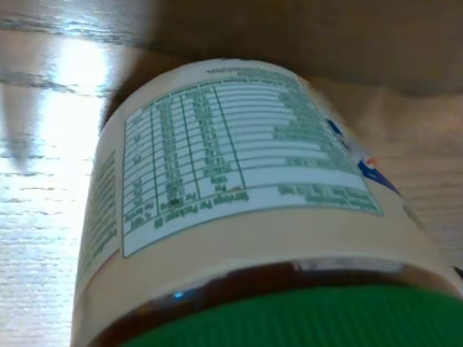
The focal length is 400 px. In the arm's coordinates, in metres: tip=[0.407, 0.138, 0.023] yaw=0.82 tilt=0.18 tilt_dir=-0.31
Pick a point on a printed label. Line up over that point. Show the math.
Printed label: pixel (235, 151)
Spot straight below the gripper: (164, 192)
Gap right in the image ≈ 0.009 m
Gap up in the image ≈ 0.043 m
Image right, in the arm's axes = (cos(yaw), sin(yaw)) = (cos(0.82), sin(0.82)) = (0.682, 0.731)
Image up, in the arm's axes = (-sin(yaw), cos(yaw)) = (-0.731, 0.682)
Move = gap right × image right + gap up × image up = 0.009 × (0.682, 0.731) + 0.043 × (-0.731, 0.682) = (-0.025, 0.036) m
New position = tip + move = (0.407, 0.138) + (-0.025, 0.036) = (0.382, 0.174) m
Distance to move = √((-0.025)² + 0.036²) = 0.044 m
Lined up before the move (within 0.02 m)? 0.044 ≥ 0.02, so no
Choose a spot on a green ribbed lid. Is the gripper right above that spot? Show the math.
Green ribbed lid: pixel (368, 323)
Spot straight below the gripper: (164, 192)
Gap right in the image ≈ 0.019 m
Gap up in the image ≈ 0.040 m, after correcting for the viewing angle (in raw pixels, the point is below the landing spot)
Image right, in the arm's axes = (cos(yaw), sin(yaw)) = (cos(0.82), sin(0.82)) = (0.682, 0.731)
Image up, in the arm's axes = (-sin(yaw), cos(yaw)) = (-0.731, 0.682)
Move = gap right × image right + gap up × image up = 0.019 × (0.682, 0.731) + 0.040 × (-0.731, 0.682) = (-0.016, 0.041) m
New position = tip + move = (0.407, 0.138) + (-0.016, 0.041) = (0.391, 0.179) m
Distance to move = √((-0.016)² + 0.041²) = 0.044 m
Lined up (within 0.02 m)? 0.044 ≥ 0.02, so no
